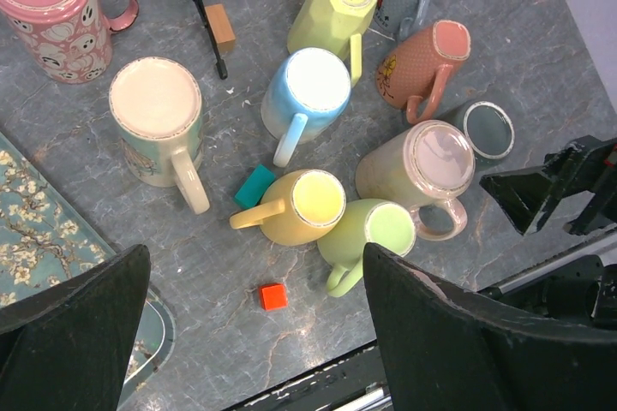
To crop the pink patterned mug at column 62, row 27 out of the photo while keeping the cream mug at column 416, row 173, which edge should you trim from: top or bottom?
Top
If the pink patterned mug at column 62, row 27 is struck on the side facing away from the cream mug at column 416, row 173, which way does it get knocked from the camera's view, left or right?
Right
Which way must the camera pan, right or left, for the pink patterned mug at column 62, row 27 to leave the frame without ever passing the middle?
Right
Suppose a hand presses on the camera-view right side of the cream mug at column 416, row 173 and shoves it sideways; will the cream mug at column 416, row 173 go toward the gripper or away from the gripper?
Toward the gripper
